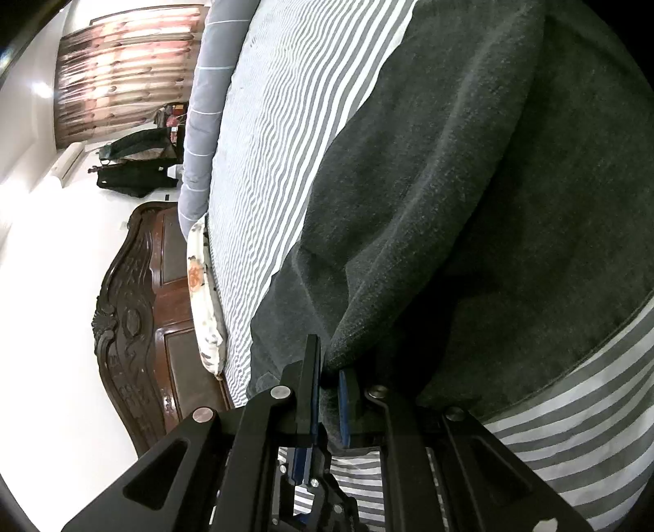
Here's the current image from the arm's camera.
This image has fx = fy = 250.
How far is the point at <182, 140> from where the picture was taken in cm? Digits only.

207

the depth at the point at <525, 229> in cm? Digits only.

9

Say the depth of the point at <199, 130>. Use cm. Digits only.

81

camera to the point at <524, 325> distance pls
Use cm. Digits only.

10

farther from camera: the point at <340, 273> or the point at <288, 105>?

point at <288, 105>

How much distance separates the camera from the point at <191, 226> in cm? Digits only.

119

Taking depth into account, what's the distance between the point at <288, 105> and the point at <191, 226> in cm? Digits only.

113

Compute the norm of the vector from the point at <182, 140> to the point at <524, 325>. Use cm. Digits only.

295

